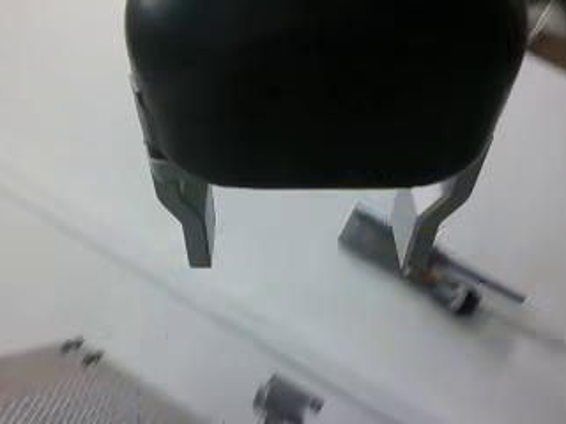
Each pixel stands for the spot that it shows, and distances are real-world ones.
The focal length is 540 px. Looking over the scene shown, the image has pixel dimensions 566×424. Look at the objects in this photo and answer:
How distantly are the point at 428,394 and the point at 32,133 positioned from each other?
1.231 meters

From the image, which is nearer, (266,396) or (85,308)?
(266,396)

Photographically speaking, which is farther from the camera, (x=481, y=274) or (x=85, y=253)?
(x=481, y=274)

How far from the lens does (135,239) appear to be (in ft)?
4.459

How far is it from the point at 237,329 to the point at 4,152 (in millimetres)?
852

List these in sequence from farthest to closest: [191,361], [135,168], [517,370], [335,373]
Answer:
[135,168] > [517,370] > [335,373] > [191,361]

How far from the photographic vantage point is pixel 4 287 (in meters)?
1.140

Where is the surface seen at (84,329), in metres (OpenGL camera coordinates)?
(-0.419, -0.248, -1.115)

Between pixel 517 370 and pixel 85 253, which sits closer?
pixel 85 253

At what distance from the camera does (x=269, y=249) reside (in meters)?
1.350

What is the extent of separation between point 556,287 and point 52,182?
1291 mm

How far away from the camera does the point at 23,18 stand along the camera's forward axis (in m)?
1.494

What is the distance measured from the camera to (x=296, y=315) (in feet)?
4.360

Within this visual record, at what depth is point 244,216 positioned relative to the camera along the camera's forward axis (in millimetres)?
1360

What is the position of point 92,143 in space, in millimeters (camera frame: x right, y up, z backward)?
(-512, 183, -1440)

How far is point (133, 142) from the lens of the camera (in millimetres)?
1429

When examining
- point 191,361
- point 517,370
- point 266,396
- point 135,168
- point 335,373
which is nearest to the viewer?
point 266,396

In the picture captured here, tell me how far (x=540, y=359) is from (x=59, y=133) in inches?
52.80

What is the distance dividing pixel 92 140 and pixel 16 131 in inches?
8.71

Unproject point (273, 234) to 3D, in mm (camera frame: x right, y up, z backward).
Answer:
(-25, -56, -1354)

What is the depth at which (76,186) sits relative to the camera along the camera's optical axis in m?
1.432

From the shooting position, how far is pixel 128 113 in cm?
144.0

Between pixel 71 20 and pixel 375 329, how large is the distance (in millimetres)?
1161
